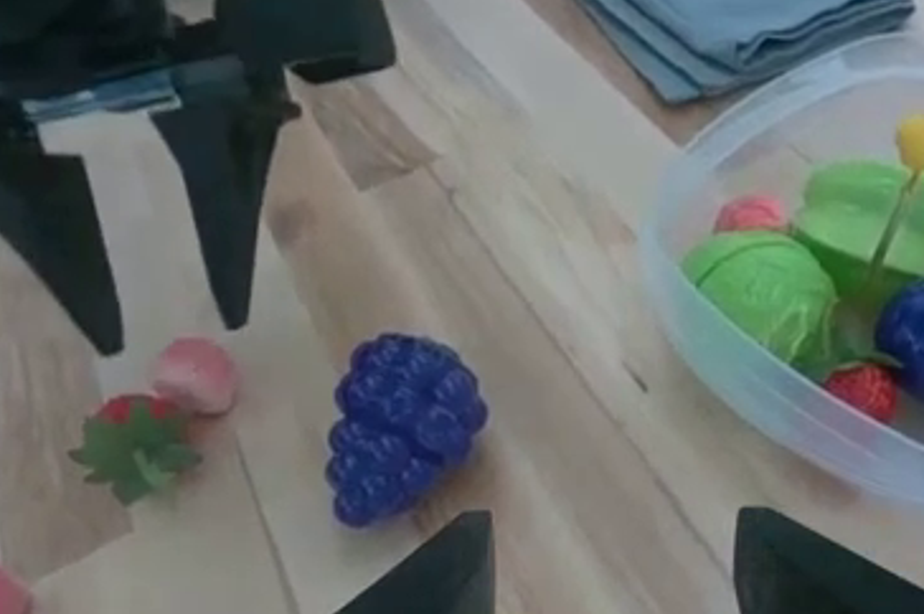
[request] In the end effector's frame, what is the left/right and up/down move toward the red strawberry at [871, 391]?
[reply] Move the gripper 0.088m right and 0.028m down.
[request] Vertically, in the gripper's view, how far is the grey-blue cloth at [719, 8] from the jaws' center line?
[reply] 0.093m up in the wrist view.
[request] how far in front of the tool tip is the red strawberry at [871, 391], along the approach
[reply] Something like 0.132m.
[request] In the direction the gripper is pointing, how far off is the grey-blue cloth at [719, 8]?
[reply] 0.345m forward.
